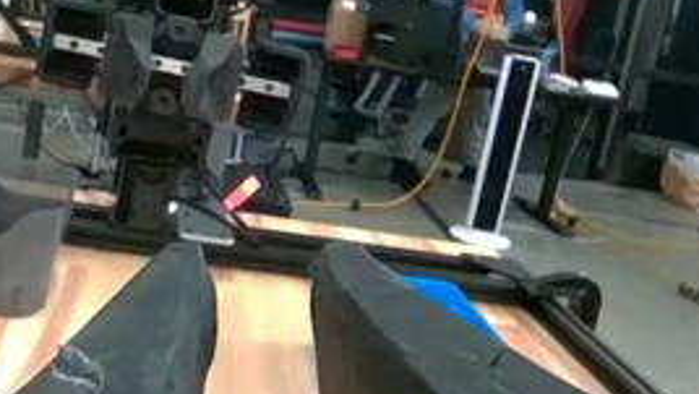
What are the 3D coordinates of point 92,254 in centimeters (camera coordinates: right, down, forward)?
(-22.7, 5.1, 72.8)

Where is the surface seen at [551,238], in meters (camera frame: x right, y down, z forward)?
(0.972, 0.197, 4.494)

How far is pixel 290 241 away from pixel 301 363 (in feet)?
0.750

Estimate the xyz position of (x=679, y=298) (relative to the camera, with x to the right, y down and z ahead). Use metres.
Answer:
(1.397, 0.430, 4.033)

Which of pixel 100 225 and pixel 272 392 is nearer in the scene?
pixel 272 392

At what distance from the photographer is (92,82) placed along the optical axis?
582 mm

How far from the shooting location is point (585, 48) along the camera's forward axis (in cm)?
428.8

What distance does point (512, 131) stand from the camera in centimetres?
362.8

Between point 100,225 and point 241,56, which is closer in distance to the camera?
point 241,56

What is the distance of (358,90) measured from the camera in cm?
403.8

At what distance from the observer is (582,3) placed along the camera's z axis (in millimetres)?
4229

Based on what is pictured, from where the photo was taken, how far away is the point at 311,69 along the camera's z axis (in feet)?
2.029

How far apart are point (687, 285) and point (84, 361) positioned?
14.244ft

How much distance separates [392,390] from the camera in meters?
0.081

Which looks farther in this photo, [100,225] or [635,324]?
[635,324]

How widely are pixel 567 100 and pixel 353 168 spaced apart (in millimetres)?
1027

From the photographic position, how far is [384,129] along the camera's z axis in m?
4.116

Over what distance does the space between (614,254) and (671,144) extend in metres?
0.730

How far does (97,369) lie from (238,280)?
68.3cm

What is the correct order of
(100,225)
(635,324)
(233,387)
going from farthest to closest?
1. (635,324)
2. (100,225)
3. (233,387)

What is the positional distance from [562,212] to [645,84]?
0.781m

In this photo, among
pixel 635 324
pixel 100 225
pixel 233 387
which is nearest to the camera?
pixel 233 387

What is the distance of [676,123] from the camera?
4.768 metres
